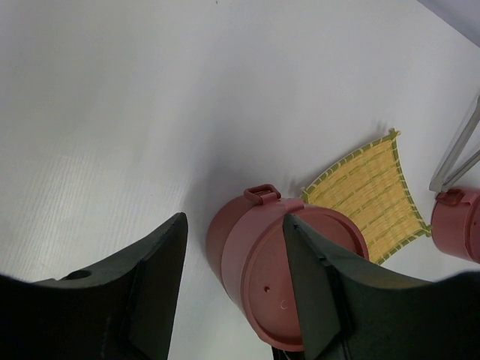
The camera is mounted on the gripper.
The red disc lid at pixel 268,299 is on the left or the right of the end effector?
right
